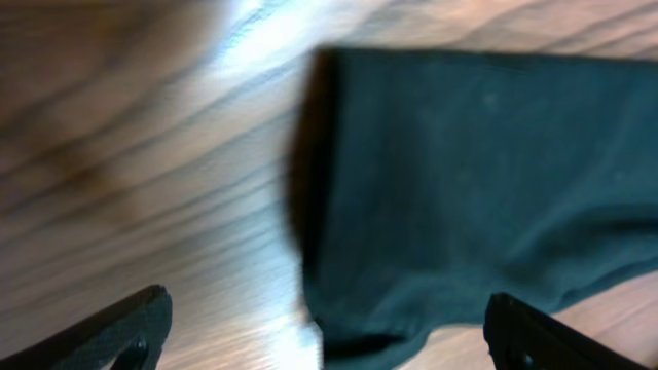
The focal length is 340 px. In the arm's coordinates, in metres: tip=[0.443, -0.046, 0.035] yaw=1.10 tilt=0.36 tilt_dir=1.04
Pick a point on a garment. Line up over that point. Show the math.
Garment: pixel (489, 186)
Where the gripper would land: (290, 226)
Gap right in the picture ≈ 0.097 m
Gap up in the picture ≈ 0.001 m
Picture right, in the arm's axes = (cos(yaw), sin(yaw)) = (cos(1.10), sin(1.10)) = (0.454, 0.891)
Picture up, in the arm's axes = (-sin(yaw), cos(yaw)) = (-0.891, 0.454)
Move = gap right * picture right + gap up * picture up = 0.097 * (0.454, 0.891) + 0.001 * (-0.891, 0.454) = (0.043, 0.087) m
New position = tip + move = (0.443, -0.046) + (0.043, 0.087) = (0.486, 0.041) m
Distance to move = sqrt(0.043^2 + 0.087^2) = 0.097 m
Lined up before moving (within 0.02 m)? 0.097 >= 0.02, so no
